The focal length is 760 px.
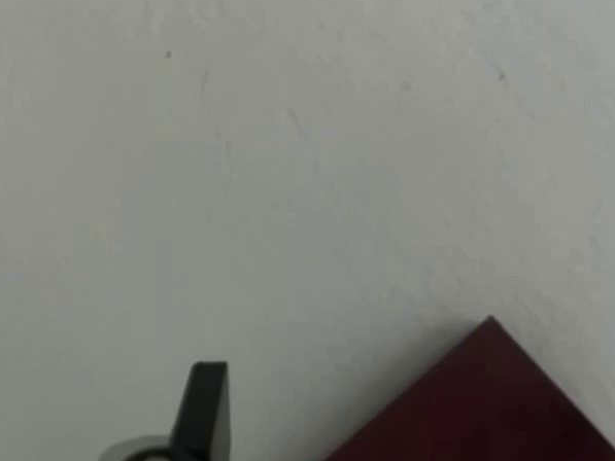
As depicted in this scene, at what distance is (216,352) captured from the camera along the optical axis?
205 mm

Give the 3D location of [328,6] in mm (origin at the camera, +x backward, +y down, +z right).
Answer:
(-217, -62, 6)

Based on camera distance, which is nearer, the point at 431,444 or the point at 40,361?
the point at 431,444

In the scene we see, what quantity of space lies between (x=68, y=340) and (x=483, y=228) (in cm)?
11.9

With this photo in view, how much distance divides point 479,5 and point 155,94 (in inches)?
3.68

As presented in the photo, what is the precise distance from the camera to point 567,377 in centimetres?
18.9

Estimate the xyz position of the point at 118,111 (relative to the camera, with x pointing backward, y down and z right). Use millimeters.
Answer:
(-222, -34, -55)

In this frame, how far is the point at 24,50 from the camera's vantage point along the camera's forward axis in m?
0.231

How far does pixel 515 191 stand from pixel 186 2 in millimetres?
108

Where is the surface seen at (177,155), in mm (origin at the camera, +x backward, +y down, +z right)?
(-217, -21, -37)

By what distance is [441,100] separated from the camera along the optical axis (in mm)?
207

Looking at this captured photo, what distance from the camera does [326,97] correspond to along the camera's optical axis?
212 mm

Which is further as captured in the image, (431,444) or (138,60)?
(138,60)

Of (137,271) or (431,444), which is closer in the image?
(431,444)

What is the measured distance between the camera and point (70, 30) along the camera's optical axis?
0.229 metres

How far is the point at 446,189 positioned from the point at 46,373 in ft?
0.403

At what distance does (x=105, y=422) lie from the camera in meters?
0.207

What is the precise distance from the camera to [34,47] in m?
0.230

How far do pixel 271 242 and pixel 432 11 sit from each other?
7.7cm

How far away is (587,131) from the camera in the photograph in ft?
0.653

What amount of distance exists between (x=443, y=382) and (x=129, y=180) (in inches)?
4.11
